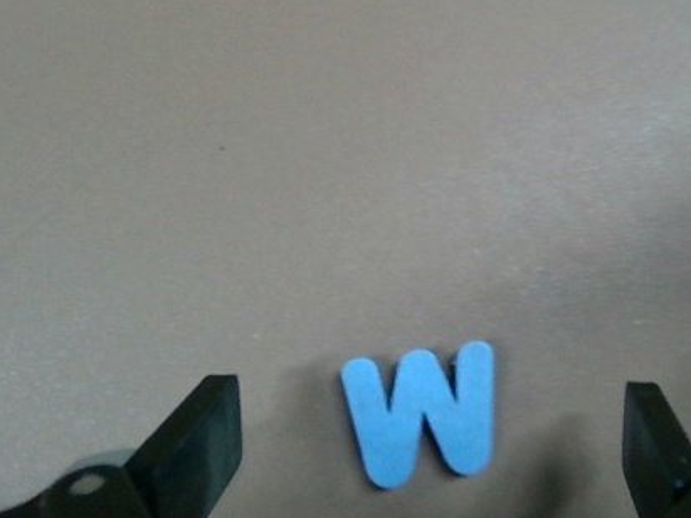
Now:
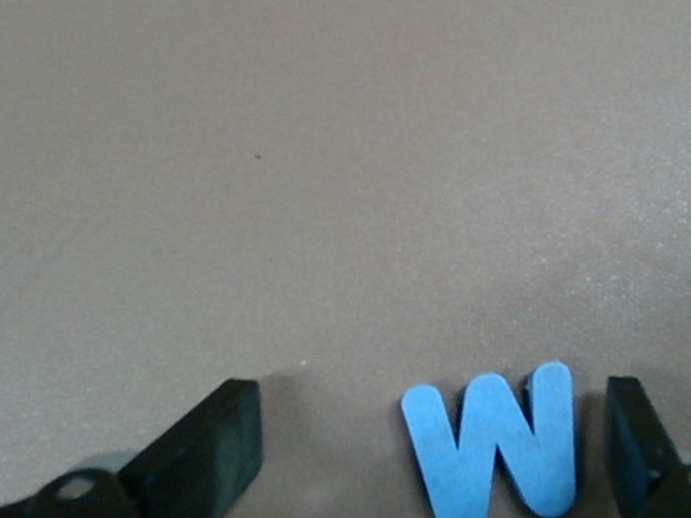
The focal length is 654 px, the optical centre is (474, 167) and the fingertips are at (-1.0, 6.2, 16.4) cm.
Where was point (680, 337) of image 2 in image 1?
[593, 323]
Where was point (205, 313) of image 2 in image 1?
[169, 289]
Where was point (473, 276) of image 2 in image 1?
[412, 263]
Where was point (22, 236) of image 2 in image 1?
[1, 213]
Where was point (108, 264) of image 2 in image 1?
[80, 242]
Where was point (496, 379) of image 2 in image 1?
[427, 354]
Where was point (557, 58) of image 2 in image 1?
[499, 67]
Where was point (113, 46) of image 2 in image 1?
[91, 39]
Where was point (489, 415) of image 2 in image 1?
[419, 386]
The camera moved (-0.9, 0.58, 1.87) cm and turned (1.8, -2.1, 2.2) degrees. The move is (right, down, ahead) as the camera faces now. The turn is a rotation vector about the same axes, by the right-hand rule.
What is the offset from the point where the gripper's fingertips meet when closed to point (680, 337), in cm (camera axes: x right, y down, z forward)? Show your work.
In image 1: (593, 323)
Lens distortion: small
With the camera's turn undone = (593, 323) rotated by (-1.8, 2.1, -2.2) degrees = (625, 341)
Parallax in x = 625 - 680 = -55 px
Pixels from centre = 625 - 474 = 151 px
Depth = (focal length × move right - pixels from centre × move ahead) / parallax = (654 × (-0.9) - 151 × 1.87) / (-55) = (-588.6 - 282.37) / (-55) = -870.97 / (-55) = 15.8 cm
Right of the camera = (x - centre x) × depth / focal length = (680 - 474) × 15.8 / 654 = 5.0 cm
Down from the camera = (y - centre y) × depth / focal length = (337 - 167) × 15.8 / 654 = 4.1 cm
From the fingertips = (right, down, depth) - fingertips = (5.0, 4.1, 15.8) - (-1.0, 6.2, 16.4) = (6.0, -2.1, -0.6) cm
Between the fingers? no
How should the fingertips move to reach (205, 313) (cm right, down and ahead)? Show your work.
In image 1: (169, 289)
Lens distortion: small
With the camera's turn undone = (169, 289) rotated by (-1.8, 2.1, -2.2) degrees = (201, 319)
Parallax in y = 319 - 313 = 6 px, too small to triangulate
Estimated depth ≈ 15.2 cm
Right of the camera = (x - centre x) × depth / focal length = (205 - 474) × 15.2 / 654 = -6.3 cm
Down from the camera = (y - centre y) × depth / focal length = (313 - 167) × 15.2 / 654 = 3.4 cm
From the fingertips = (right, down, depth) - fingertips = (-6.3, 3.4, 15.2) - (-1.0, 6.2, 16.4) = (-5.3, -2.8, -1.2) cm
Between the fingers? no
